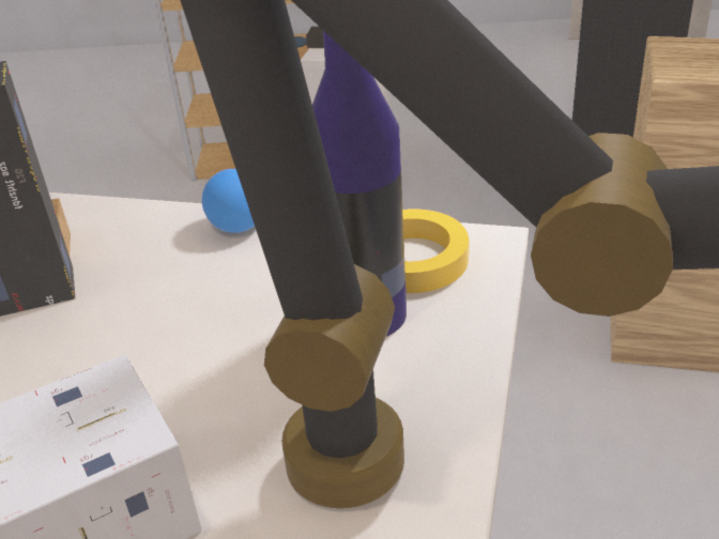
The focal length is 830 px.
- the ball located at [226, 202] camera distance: 84.2 centimeters
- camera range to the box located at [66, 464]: 51.9 centimeters
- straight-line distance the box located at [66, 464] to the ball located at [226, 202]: 37.7 centimeters
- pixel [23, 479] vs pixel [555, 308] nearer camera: pixel [23, 479]
